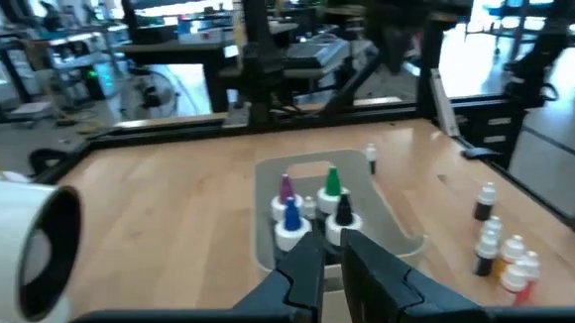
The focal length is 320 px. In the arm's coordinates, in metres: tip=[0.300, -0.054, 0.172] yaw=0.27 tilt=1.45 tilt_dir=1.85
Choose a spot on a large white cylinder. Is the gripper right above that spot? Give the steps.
Large white cylinder: pixel (29, 211)
Going straight down, the gripper lands: below the image
Gap right in the image ≈ -0.204 m
Gap up in the image ≈ 0.102 m
Image right, in the arm's axes = (cos(yaw), sin(yaw)) = (cos(0.27), sin(0.27)) = (0.964, 0.267)
Image up, in the arm's axes = (-sin(yaw), cos(yaw)) = (-0.267, 0.964)
Move = gap right × image right + gap up × image up = -0.204 × (0.964, 0.267) + 0.102 × (-0.267, 0.964) = (-0.224, 0.044) m
Target = tip + move = (0.300, -0.054) + (-0.224, 0.044) = (0.076, -0.010) m
Distance to move = √((-0.224)² + 0.044²) = 0.228 m
Lined up (within 0.02 m)? 0.228 ≥ 0.02, so no
